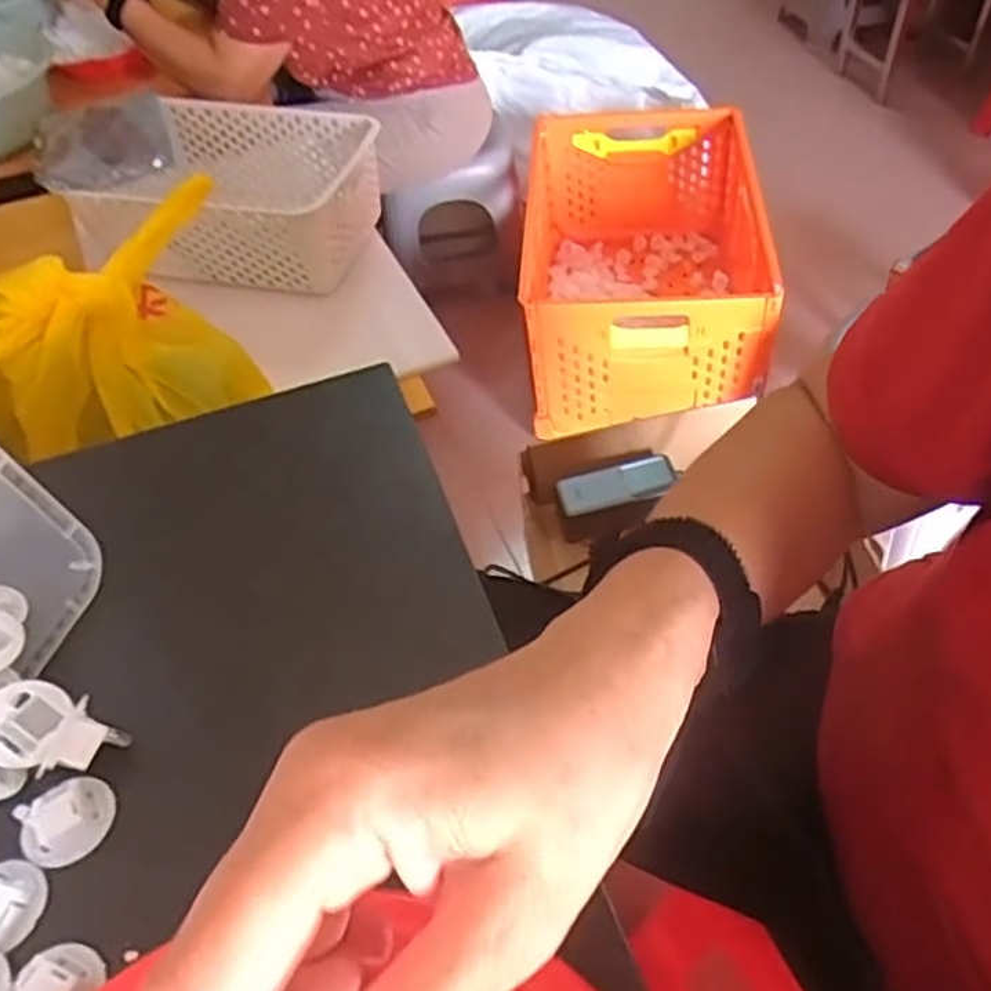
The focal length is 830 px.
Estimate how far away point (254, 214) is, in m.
0.906
